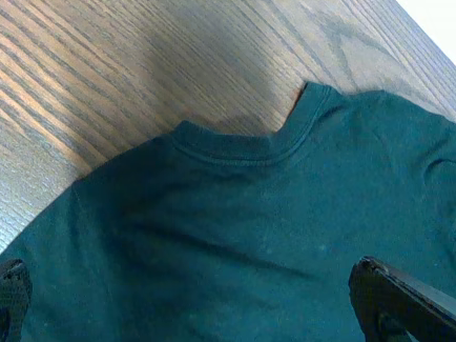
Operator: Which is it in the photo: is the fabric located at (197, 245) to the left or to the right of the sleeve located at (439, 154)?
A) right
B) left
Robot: B)
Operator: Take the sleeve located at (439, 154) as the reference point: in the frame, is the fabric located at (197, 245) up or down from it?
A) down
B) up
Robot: A)
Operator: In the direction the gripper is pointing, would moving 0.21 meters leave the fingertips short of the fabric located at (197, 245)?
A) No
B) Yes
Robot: A)
